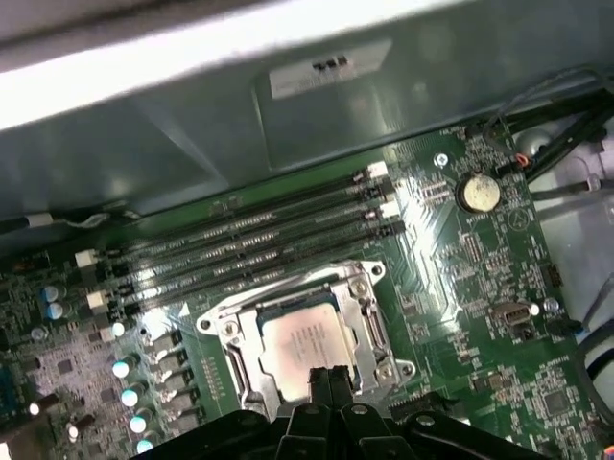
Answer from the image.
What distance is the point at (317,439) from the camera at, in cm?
8.9
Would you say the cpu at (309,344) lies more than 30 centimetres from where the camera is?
no
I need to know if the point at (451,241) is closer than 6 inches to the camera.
no
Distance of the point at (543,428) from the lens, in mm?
208
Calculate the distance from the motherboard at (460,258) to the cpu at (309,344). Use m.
0.095
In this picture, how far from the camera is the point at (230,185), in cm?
19.3
